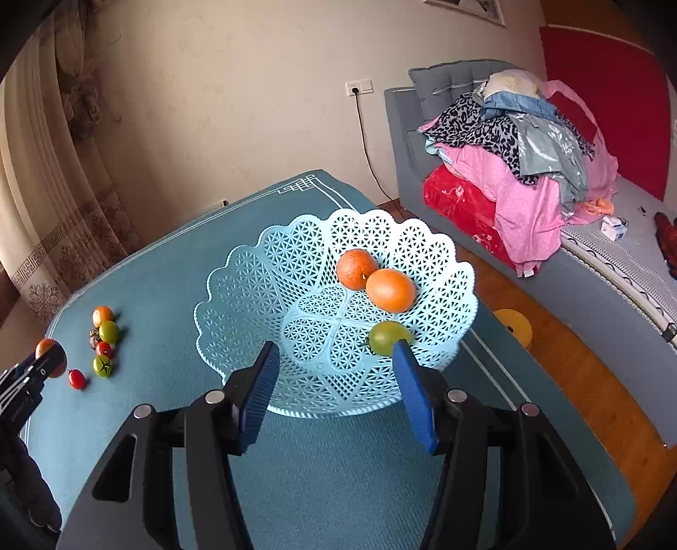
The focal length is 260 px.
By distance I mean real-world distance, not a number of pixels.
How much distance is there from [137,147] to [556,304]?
2185mm

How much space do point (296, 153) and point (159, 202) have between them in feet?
2.79

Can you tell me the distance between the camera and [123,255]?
3.002 feet

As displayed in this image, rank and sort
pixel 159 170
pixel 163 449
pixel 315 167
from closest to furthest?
pixel 163 449
pixel 159 170
pixel 315 167

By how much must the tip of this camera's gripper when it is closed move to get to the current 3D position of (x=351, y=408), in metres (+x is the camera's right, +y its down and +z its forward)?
(0.006, 0.027, -0.012)

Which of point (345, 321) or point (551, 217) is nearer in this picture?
point (345, 321)

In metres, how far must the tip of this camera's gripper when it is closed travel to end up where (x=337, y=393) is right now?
0.05

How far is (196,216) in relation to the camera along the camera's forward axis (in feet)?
4.36

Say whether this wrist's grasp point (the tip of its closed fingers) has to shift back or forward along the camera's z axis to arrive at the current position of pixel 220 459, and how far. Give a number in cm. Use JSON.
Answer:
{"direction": "back", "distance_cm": 8.1}

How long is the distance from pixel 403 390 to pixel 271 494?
127 mm

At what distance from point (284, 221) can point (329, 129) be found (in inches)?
49.09

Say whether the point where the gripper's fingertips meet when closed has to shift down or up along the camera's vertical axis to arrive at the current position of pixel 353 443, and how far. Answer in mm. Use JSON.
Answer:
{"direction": "down", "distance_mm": 73}

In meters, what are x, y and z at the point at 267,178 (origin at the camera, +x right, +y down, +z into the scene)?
(-0.398, -0.584, 1.383)

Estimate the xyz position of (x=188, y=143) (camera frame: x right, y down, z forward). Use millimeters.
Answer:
(-791, -732, 1090)

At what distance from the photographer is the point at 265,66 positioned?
1.01 meters

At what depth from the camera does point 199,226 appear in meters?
0.48

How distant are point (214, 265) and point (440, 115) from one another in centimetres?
151.1

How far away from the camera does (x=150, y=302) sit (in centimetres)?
31.8

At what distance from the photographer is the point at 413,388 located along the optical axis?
3.44 inches

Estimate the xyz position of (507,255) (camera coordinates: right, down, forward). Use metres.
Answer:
(0.784, -0.110, 1.003)

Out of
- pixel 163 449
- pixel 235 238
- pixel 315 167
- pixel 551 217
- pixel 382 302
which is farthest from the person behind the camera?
pixel 315 167

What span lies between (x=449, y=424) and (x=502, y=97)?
4.368ft

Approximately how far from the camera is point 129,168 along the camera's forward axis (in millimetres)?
991

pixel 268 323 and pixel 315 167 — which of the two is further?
pixel 315 167

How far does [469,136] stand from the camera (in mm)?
1024

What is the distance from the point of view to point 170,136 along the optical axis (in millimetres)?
1020

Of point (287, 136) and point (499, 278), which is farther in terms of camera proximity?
point (287, 136)
